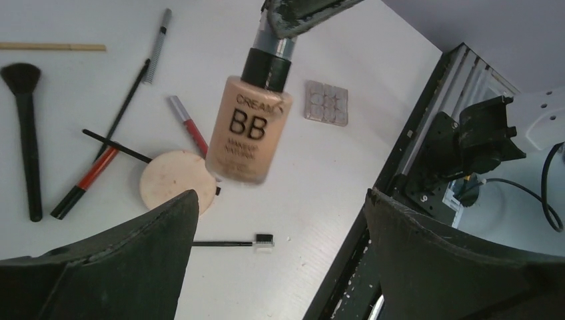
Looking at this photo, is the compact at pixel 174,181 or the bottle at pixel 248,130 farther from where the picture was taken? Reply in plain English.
The compact is more distant.
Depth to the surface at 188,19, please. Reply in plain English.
Maybe 17.4 in.
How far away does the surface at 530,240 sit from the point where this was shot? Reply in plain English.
Estimated at 20.6 in.
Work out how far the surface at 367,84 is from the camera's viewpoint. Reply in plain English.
Maybe 20.2 in.
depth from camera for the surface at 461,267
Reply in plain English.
Depth: 2.6 in.
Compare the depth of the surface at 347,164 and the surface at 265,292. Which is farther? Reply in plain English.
The surface at 347,164, it's more distant.
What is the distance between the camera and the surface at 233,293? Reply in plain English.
13.7 in.
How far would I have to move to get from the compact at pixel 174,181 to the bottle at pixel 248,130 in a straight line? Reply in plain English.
It's about 9.2 in.
